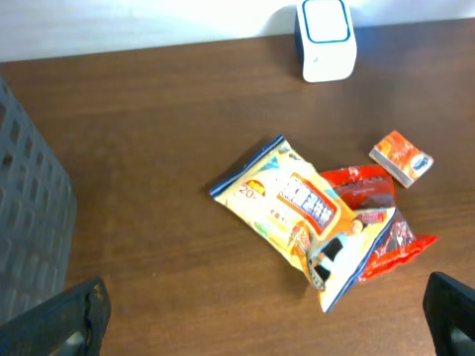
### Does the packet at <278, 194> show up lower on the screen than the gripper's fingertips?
no

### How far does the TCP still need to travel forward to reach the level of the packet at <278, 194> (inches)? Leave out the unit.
11.2

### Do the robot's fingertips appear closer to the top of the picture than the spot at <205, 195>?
no

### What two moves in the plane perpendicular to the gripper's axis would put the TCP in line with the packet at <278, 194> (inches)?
right by 0.5, down by 4.9

